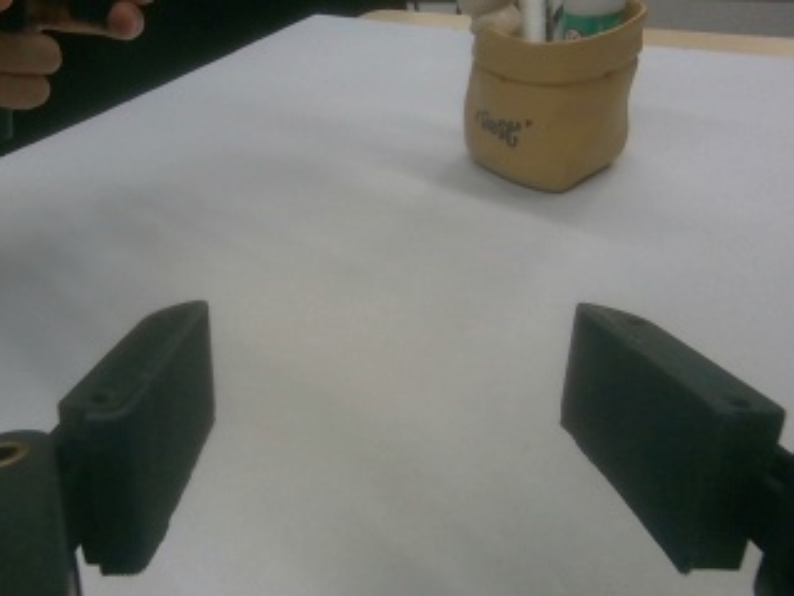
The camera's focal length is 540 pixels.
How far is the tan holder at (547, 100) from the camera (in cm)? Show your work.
Physical size ≈ 7.7 cm
Edges: (469, 76), (626, 101)
Size in pixels = √((626 − 469)² + (101 − 76)²) = 159 px
Depth = focal length × physical size ÷ size in pixels = 540 × 7.7 ÷ 159 = 26.2 cm
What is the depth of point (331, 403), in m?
0.206
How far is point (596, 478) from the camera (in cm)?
16.7
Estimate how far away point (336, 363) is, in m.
0.221
